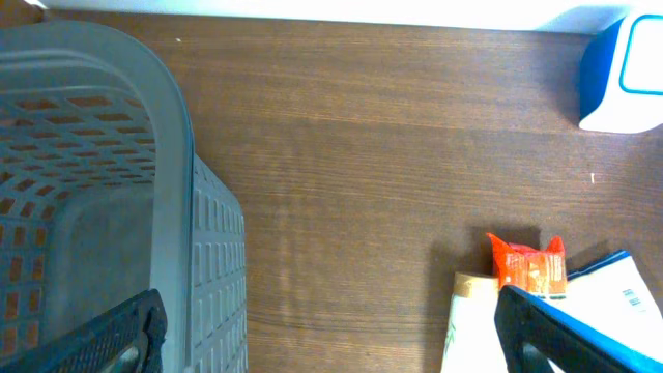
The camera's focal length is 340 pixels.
(1) What is the distance between the spot at pixel 633,198 and the spot at pixel 229,81, measured point to point?
(1) 0.558 m (2) 0.276 m (3) 0.794 m (4) 0.392 m
Solution: (1)
(2) Along the viewing direction, how far away is the spot at pixel 319,213?
(1) 0.434 m (2) 0.228 m (3) 0.120 m
Solution: (1)
(3) How far back from the lens is the spot at pixel 175,142?
(1) 0.166 m (2) 0.090 m
Solution: (1)
(4) distance the spot at pixel 424,261 and the spot at pixel 319,213
(1) 0.259 m (2) 0.145 m
Solution: (2)
(5) Tell me the distance between the spot at pixel 175,142 and the spot at pixel 530,61.
(1) 0.487 m (2) 1.002 m (3) 0.698 m
Solution: (1)
(6) Tell me how far into the scene the spot at pixel 633,198 sits, measured from the camera.
(1) 0.804 m (2) 0.430 m (3) 2.812 m (4) 1.504 m
Solution: (2)
